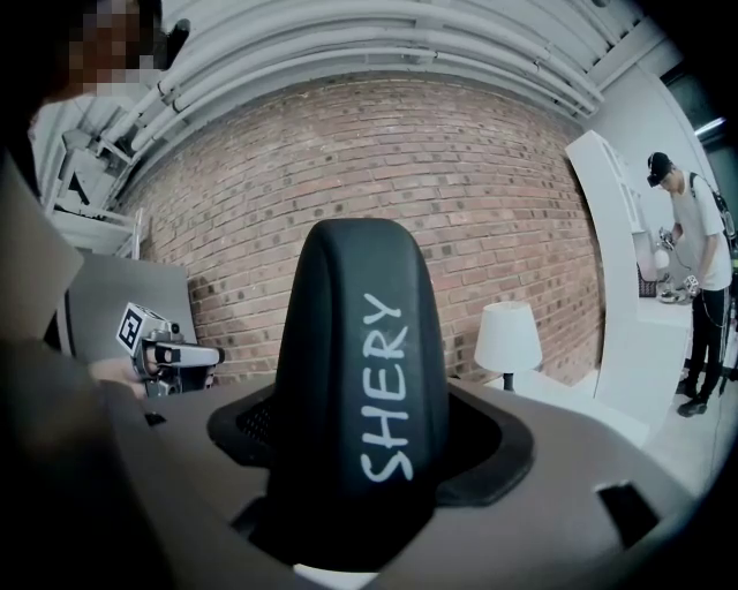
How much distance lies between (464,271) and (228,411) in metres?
0.733

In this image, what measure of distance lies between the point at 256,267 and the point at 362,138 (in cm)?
71.8

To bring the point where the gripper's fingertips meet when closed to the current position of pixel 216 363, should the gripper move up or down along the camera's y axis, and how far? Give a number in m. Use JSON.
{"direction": "down", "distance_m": 0.053}

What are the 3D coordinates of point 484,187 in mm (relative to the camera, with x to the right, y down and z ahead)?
(519, -476, 631)

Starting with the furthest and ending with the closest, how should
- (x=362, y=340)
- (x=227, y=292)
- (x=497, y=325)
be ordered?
(x=227, y=292)
(x=497, y=325)
(x=362, y=340)

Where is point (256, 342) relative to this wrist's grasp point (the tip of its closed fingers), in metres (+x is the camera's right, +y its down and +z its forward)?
(-0.455, 0.153, 0.515)

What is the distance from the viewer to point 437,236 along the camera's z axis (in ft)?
2.065

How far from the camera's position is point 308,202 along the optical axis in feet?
2.037

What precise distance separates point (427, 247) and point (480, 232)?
0.254 meters

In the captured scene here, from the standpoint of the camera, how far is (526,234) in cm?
63.6

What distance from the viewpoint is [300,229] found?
0.621 meters

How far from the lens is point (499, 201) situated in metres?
0.633

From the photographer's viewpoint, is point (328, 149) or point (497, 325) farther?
point (328, 149)

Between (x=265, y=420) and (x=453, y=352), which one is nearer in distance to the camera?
(x=265, y=420)

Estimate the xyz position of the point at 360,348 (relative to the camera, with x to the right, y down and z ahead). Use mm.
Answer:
(-3, 19, 58)

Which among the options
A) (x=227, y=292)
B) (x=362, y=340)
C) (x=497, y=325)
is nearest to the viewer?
(x=362, y=340)

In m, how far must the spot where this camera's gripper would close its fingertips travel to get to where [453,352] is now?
0.652

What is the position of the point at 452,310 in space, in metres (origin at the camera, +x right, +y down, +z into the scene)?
(0.318, 0.070, 0.632)

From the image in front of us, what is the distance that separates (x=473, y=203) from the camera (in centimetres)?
63.1

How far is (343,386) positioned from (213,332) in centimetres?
90.7

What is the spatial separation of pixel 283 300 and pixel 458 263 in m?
0.691

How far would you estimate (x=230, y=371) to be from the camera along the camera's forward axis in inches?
24.42

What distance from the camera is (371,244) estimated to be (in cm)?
7.9

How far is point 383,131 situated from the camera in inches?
24.53

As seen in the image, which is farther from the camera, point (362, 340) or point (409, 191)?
point (409, 191)

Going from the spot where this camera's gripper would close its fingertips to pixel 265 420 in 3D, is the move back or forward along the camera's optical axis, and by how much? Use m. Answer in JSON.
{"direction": "back", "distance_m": 0.047}

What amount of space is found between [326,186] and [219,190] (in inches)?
22.09
